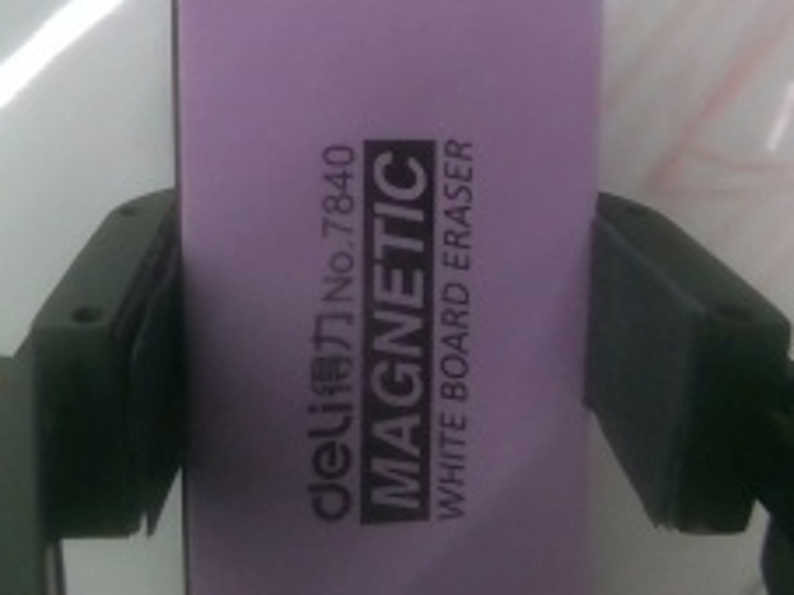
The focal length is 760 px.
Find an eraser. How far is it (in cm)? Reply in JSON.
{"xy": [390, 26], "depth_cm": 7.8}
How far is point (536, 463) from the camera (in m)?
0.08
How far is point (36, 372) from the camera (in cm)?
6.6
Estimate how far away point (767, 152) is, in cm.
12.2
